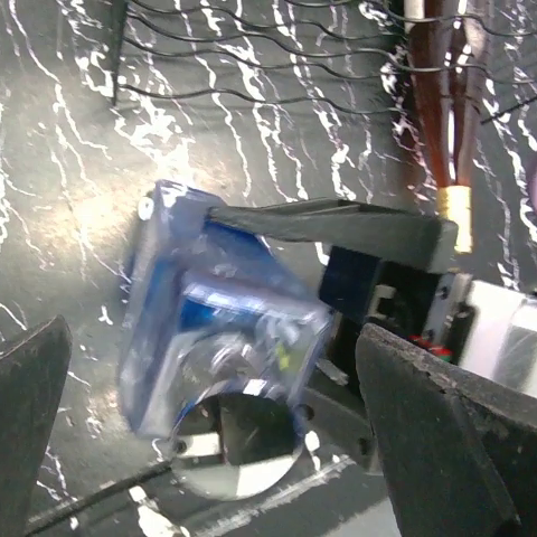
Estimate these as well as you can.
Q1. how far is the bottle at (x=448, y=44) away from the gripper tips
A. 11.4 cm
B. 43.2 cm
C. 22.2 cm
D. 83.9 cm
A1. B.

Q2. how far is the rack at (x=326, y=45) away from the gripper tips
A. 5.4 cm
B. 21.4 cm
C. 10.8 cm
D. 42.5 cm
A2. D.

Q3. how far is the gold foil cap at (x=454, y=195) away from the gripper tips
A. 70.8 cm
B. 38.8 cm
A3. B.

